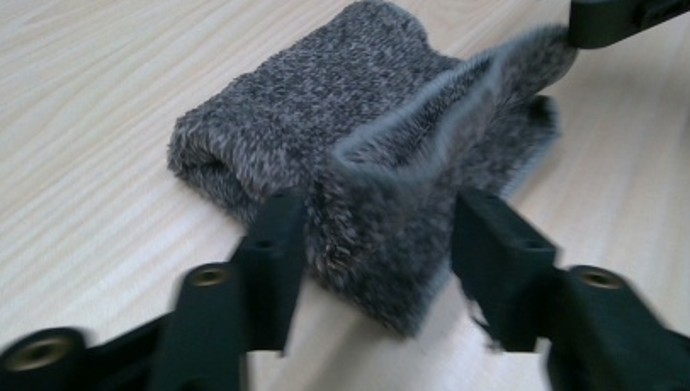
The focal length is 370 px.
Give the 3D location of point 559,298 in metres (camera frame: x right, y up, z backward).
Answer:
(0.041, -0.019, -0.069)

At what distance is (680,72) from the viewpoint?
245 millimetres

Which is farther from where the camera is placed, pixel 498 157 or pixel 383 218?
pixel 498 157

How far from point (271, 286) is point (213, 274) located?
0.01 meters

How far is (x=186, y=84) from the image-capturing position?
202 millimetres

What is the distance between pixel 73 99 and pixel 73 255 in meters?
0.09

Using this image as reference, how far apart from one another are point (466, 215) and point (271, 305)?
0.169 ft

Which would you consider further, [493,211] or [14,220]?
[14,220]

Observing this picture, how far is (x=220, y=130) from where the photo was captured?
0.502 ft

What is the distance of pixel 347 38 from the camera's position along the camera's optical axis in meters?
0.21

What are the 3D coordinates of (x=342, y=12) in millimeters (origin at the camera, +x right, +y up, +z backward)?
(-2, 111, -223)

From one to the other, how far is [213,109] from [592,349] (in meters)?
0.16

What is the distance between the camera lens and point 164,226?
15.9 centimetres

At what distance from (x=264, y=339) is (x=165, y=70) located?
0.598ft

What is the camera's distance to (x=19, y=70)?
197 millimetres

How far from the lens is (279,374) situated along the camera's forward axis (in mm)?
133

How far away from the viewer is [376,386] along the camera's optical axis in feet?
0.44

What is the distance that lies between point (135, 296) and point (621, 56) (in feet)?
1.05

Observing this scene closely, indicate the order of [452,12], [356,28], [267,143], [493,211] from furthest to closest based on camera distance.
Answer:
[452,12]
[356,28]
[267,143]
[493,211]

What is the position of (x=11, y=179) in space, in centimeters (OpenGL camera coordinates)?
(-14.8, 0.7, -16.4)

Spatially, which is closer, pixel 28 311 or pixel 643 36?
pixel 28 311

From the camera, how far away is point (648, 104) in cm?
22.5

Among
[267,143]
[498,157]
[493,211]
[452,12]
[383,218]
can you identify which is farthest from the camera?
[452,12]
